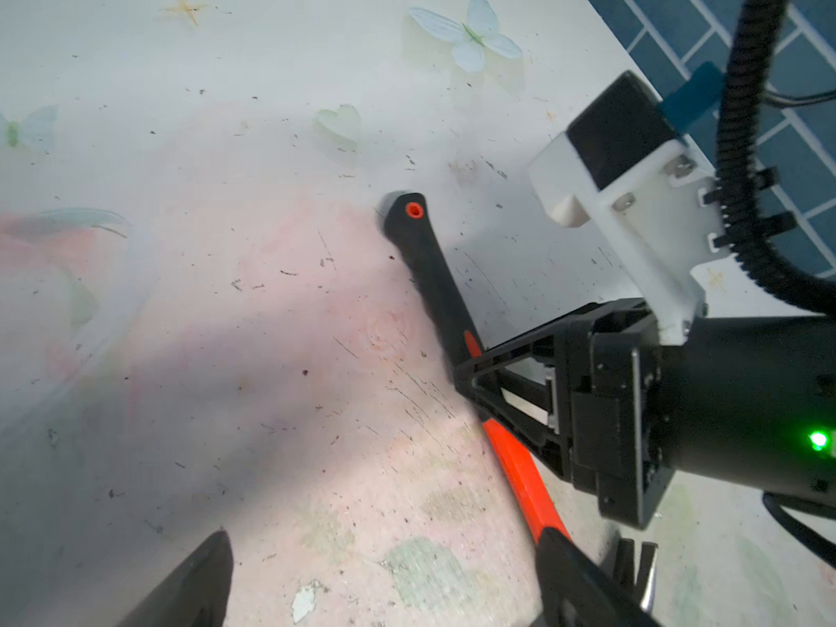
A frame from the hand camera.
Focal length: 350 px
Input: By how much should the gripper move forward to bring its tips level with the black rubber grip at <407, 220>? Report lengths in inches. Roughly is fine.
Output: roughly 7 in
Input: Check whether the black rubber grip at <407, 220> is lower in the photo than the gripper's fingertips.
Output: no
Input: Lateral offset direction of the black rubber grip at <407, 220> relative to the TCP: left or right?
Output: right
